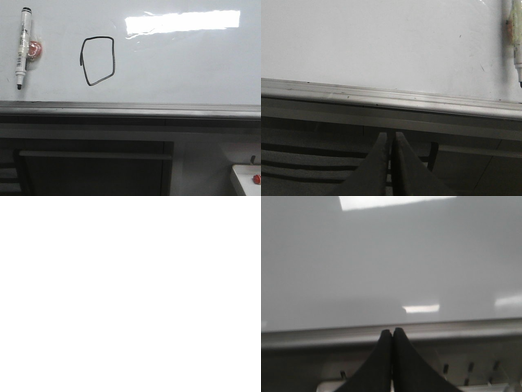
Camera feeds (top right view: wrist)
Distance of the whiteboard located at (383, 40) relative to the surface at (308, 53) in cm? Answer: 9
What's the z-distance of the surface at (308, 53) from the camera in cm? Answer: 23
Determine whether the whiteboard located at (383, 40) is positioned at a distance of less than 9 cm from the camera. (yes/no) Answer: No.
What is the depth value of the grey metal rail located at (391, 99) in cm? Answer: 23
Looking at this photo, what's the depth of the surface at (452, 7) in cm? Answer: 23
Checking: how far is the surface at (428, 65) from my camera right now in cm? Answer: 23
How far from the camera would you say the surface at (512, 13) is in cm? Answer: 22
